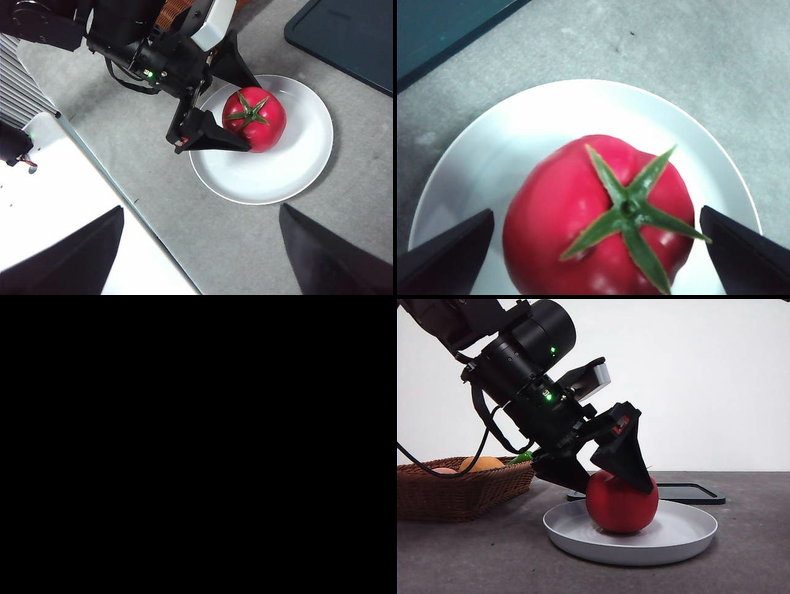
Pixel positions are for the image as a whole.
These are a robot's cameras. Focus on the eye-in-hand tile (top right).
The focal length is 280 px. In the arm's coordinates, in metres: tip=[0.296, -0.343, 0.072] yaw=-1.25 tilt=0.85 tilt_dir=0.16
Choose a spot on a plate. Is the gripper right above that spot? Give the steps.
Plate: at (519, 122)
Where the gripper would land: (600, 214)
Gap right in the picture ≈ -0.044 m
Gap up in the picture ≈ 0.062 m
Picture right, in the arm's axes = (cos(yaw), sin(yaw)) = (cos(-1.25), sin(-1.25)) = (0.315, -0.949)
Picture up, in the arm's axes = (-sin(yaw), cos(yaw)) = (0.949, 0.315)
Move = gap right · picture right + gap up · picture up = -0.044 · (0.315, -0.949) + 0.062 · (0.949, 0.315) = (0.045, 0.061) m
Goal = tip + move = (0.296, -0.343) + (0.045, 0.061) = (0.341, -0.282) m
Length of the move = √(0.045² + 0.061²) = 0.076 m
Lined up (within 0.02 m)? 0.076 ≥ 0.02, so no
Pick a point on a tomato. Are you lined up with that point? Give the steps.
Tomato: at (592, 220)
Where the gripper would land: (600, 214)
Gap right in the picture ≈ -0.008 m
Gap up in the picture ≈ -0.008 m
Picture right, in the arm's axes = (cos(yaw), sin(yaw)) = (cos(-1.25), sin(-1.25)) = (0.315, -0.949)
Picture up, in the arm's axes = (-sin(yaw), cos(yaw)) = (0.949, 0.315)
Move = gap right · picture right + gap up · picture up = -0.008 · (0.315, -0.949) + (-0.008) · (0.949, 0.315) = (-0.010, 0.005) m
Goal = tip + move = (0.296, -0.343) + (-0.010, 0.005) = (0.286, -0.338) m
Length of the move = √((-0.010)² + 0.005²) = 0.011 m
Lined up (within 0.02 m)? 0.011 < 0.02, so yes
